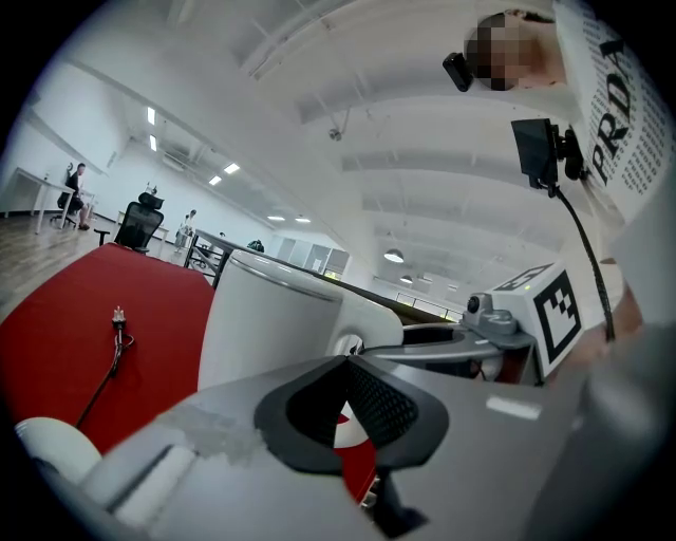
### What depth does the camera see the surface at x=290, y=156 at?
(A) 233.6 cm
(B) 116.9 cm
(A) 233.6 cm

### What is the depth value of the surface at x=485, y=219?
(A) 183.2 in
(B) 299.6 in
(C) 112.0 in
(C) 112.0 in

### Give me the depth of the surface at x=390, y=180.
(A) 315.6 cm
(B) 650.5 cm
(A) 315.6 cm

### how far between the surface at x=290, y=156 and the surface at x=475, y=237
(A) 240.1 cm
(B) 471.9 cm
(B) 471.9 cm

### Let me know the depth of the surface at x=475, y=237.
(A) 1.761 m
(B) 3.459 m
(B) 3.459 m

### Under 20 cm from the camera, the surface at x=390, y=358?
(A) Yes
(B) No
(A) Yes

